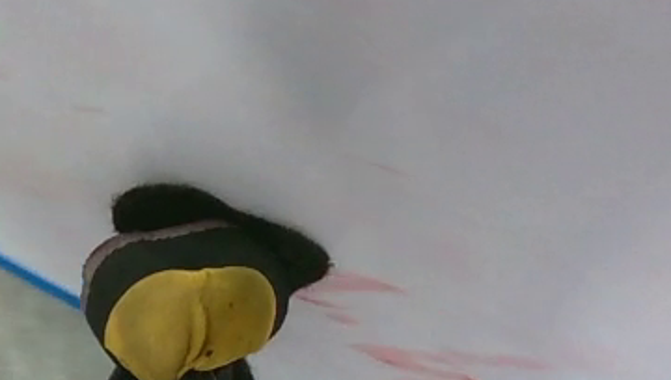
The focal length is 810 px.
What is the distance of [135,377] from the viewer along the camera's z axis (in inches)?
4.79

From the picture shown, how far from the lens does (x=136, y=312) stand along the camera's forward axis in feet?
0.390

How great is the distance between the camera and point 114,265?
0.409 ft

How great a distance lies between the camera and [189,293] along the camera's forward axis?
0.397 ft

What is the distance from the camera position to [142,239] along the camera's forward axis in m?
0.128

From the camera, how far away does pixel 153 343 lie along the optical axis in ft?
0.391

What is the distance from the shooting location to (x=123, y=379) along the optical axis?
12.2cm

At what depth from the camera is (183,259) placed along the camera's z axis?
0.123 metres

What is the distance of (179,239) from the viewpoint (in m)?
0.128
